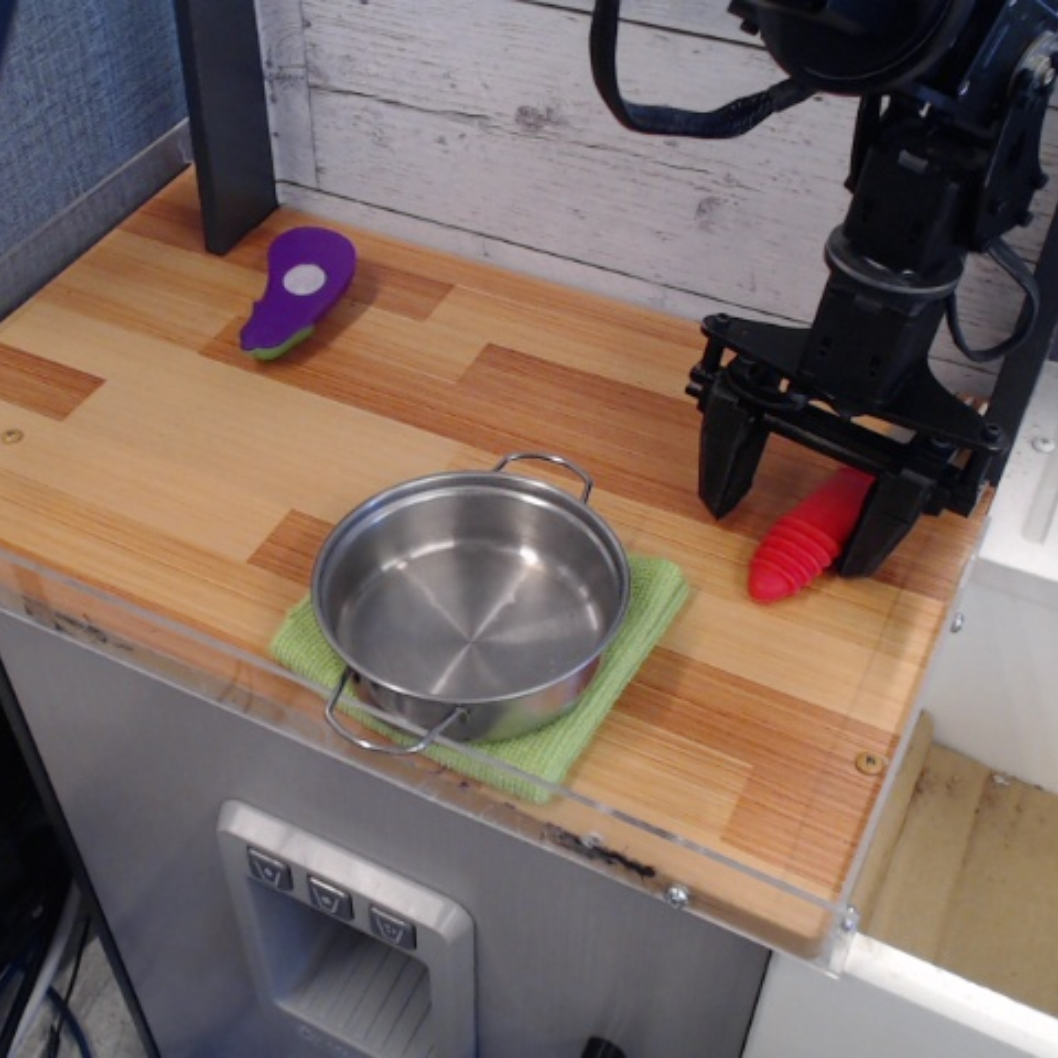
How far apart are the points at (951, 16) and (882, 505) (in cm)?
17.9
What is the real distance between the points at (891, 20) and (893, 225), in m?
0.108
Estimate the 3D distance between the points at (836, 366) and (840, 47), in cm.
15.8
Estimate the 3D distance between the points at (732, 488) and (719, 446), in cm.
2.4
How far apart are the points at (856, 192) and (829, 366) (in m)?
0.056
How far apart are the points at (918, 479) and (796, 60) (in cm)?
16.2
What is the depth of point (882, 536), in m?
0.437
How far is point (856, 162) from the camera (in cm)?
39.1
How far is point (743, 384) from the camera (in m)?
0.448
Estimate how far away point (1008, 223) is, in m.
0.389
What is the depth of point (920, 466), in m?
0.423
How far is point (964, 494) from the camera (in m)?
0.422
